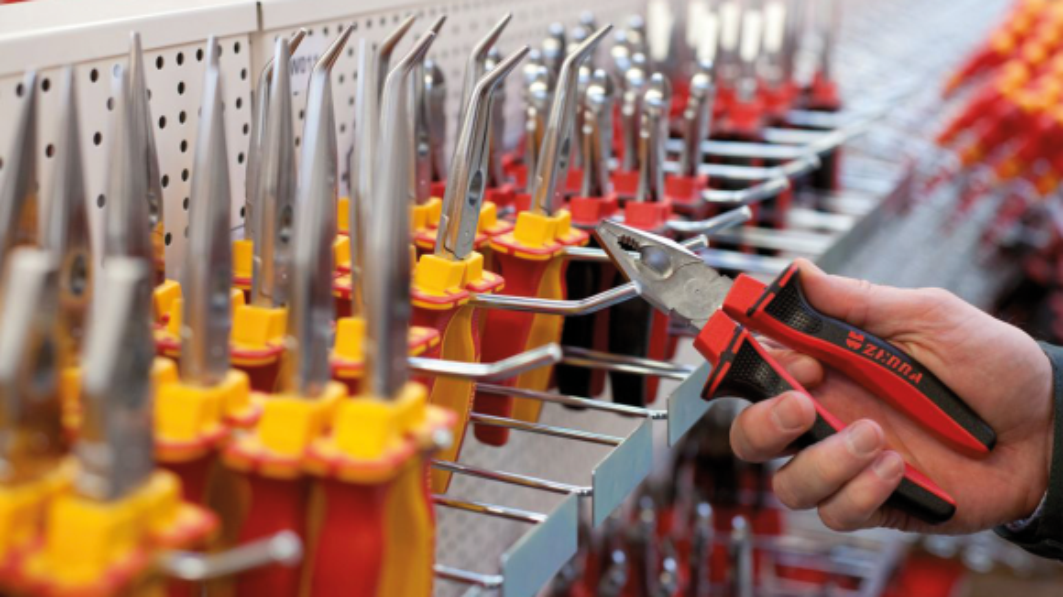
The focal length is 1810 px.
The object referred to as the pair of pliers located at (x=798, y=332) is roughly nineteen centimetres long.
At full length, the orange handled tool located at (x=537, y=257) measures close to eighteen centimetres.
